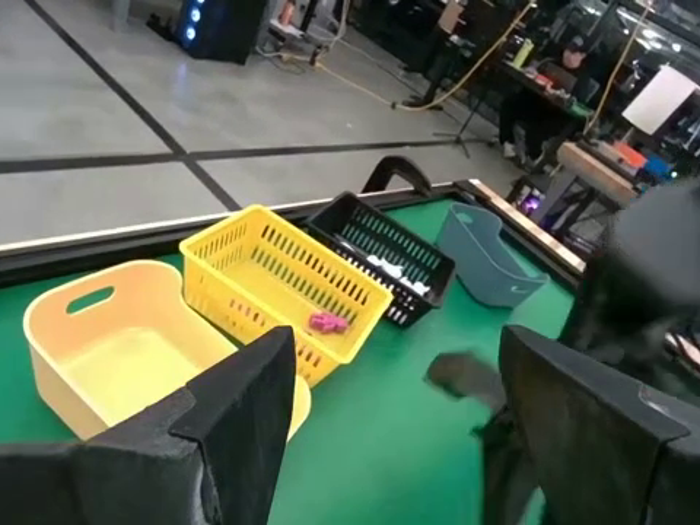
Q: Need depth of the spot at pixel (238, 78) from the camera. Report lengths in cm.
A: 315.5 cm
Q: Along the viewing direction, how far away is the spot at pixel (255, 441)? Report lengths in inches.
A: 3.0 in
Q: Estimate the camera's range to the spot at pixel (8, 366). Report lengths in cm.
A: 28.1 cm
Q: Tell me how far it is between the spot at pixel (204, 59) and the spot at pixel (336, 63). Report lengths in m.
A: 1.674 m
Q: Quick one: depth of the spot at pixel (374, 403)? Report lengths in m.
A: 0.391 m
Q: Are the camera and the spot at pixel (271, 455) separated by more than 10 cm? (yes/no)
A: No
